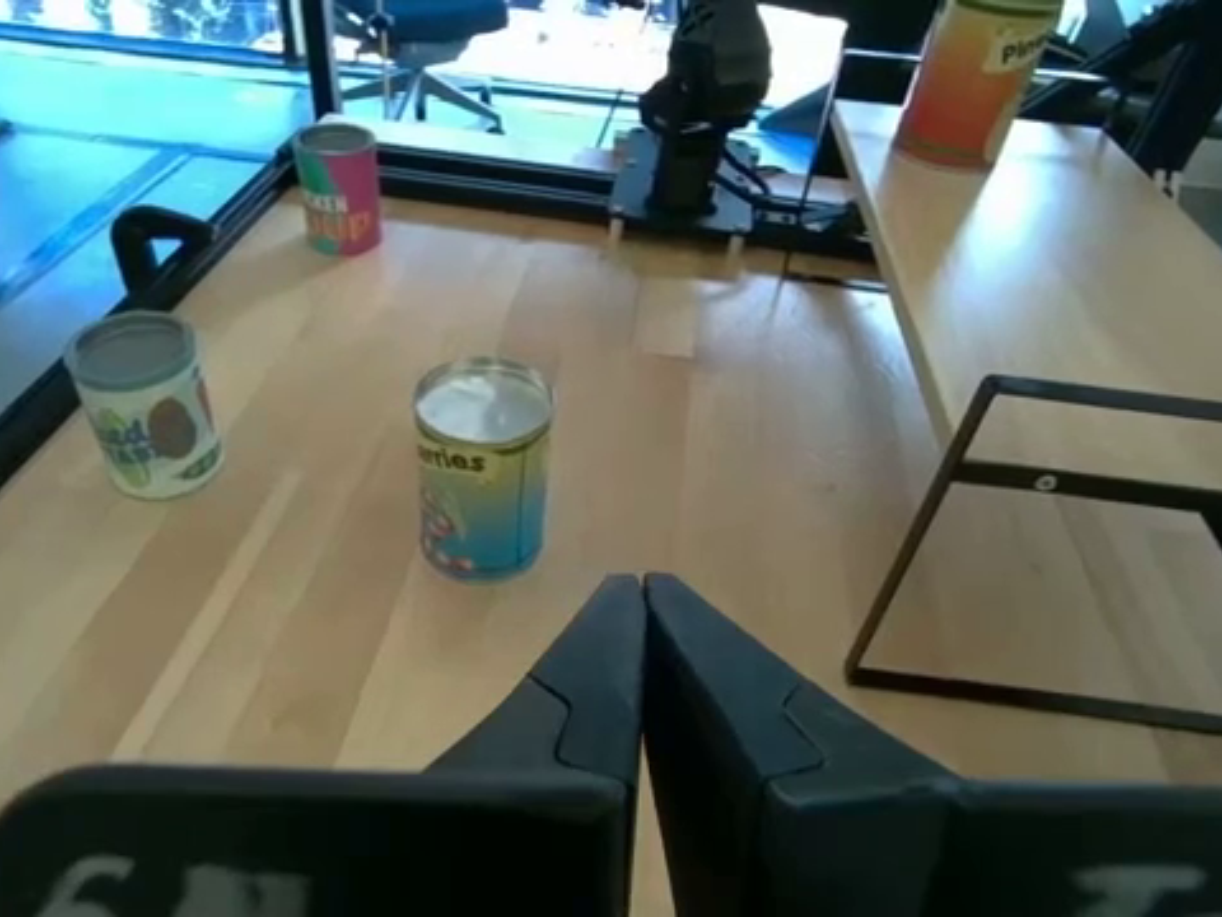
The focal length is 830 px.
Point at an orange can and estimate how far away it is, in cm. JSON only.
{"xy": [986, 100], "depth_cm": 50.8}
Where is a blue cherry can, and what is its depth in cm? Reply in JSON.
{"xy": [482, 403], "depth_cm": 39.6}
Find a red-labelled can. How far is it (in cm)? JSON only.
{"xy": [334, 149], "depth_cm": 64.2}
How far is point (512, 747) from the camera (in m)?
0.062
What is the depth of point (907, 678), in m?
0.409
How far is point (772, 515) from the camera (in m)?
0.492
